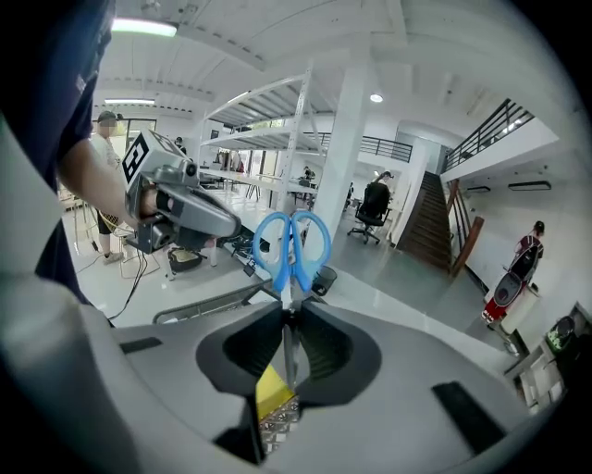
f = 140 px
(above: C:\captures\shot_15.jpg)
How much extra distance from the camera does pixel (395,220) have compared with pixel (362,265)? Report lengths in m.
1.20 m
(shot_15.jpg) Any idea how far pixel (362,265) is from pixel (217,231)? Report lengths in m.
1.83 m
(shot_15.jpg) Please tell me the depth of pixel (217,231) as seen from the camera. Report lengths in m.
0.15 m
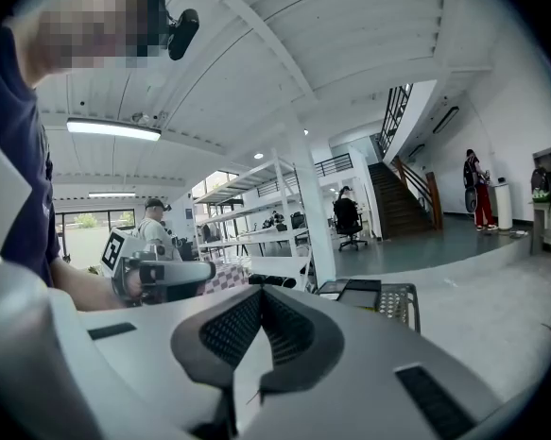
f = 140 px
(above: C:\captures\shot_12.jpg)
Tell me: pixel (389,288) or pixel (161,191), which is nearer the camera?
pixel (389,288)
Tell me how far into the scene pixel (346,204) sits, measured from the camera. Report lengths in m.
3.08 m
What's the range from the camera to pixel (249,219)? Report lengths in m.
8.35 m
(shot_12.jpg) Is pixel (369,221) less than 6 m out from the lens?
yes
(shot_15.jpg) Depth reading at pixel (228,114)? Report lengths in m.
1.40 m
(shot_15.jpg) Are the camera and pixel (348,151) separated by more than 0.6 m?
yes
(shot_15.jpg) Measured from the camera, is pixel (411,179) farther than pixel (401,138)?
no
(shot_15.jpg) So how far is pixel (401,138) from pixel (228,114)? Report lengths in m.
6.92 m
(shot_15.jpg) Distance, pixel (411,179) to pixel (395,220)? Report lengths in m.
1.08 m
